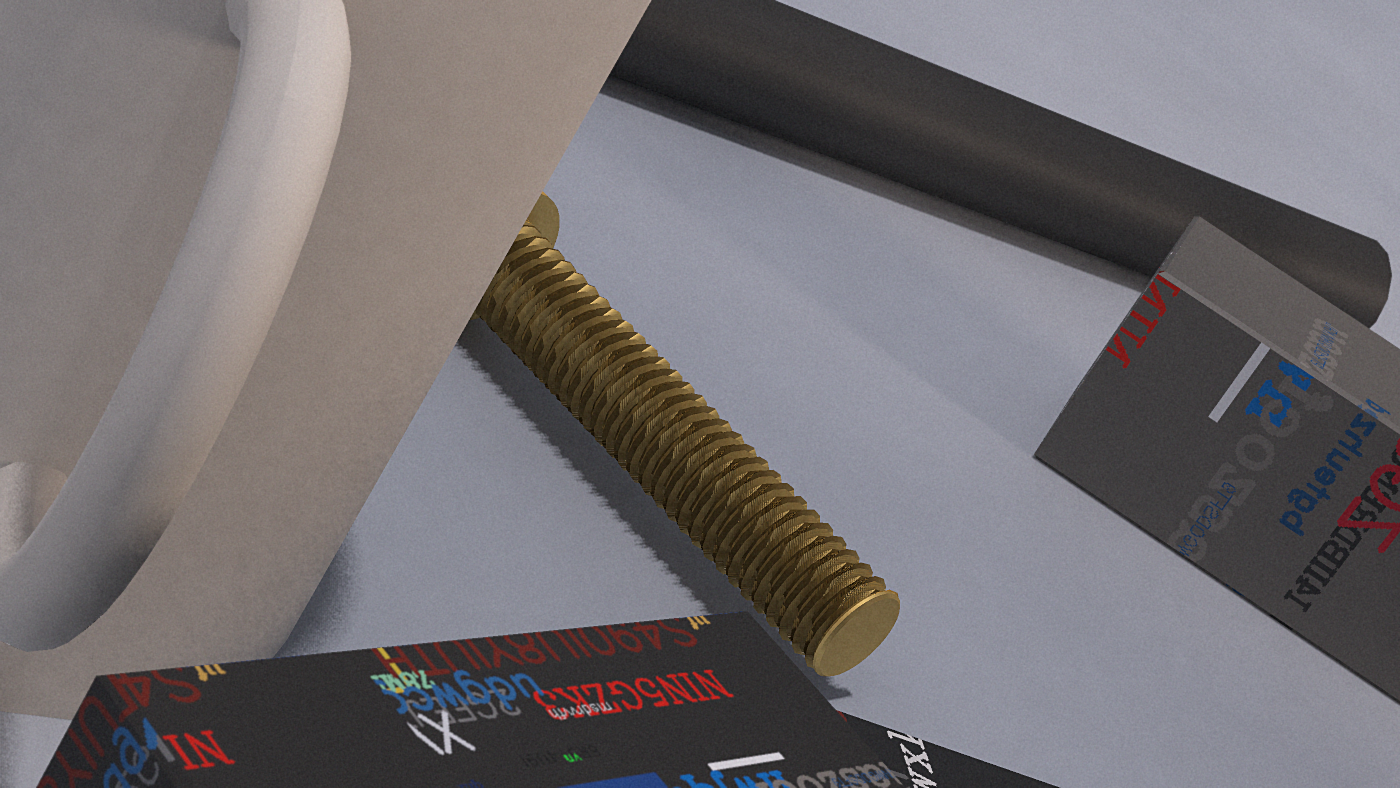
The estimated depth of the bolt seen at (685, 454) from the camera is 41 cm.
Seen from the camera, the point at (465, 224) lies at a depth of 31 cm.
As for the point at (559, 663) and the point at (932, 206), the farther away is the point at (932, 206).
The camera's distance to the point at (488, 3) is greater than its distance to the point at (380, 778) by 6 cm.
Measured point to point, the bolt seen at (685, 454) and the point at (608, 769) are 17 cm apart.
